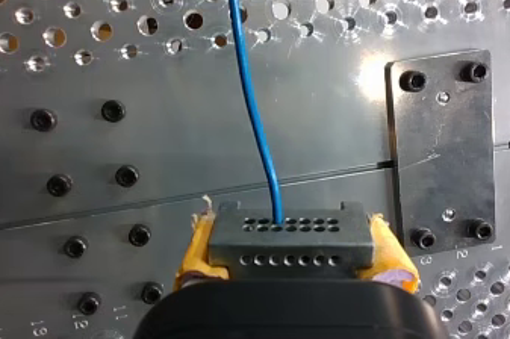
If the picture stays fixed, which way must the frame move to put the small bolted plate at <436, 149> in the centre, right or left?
Right
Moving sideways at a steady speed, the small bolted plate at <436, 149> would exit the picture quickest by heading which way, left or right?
Right
